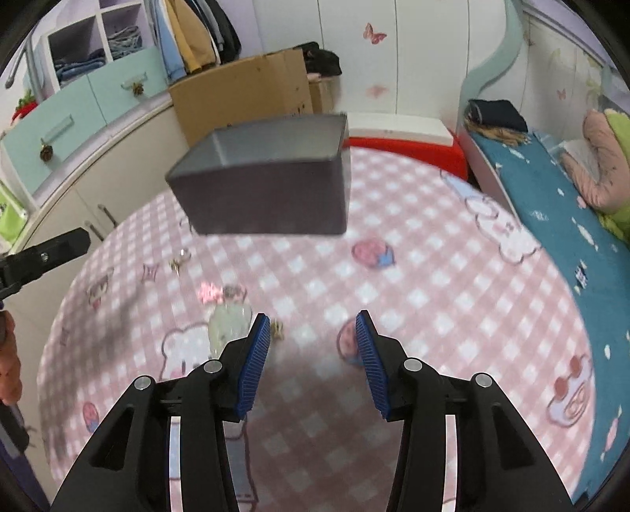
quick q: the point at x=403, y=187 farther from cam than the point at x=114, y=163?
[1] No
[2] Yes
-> [1] No
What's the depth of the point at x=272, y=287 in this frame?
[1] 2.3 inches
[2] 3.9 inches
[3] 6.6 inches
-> [3] 6.6 inches
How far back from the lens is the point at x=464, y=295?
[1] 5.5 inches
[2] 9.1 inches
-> [1] 5.5 inches
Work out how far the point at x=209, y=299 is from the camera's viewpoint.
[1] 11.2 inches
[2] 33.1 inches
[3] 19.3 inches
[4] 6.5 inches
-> [4] 6.5 inches
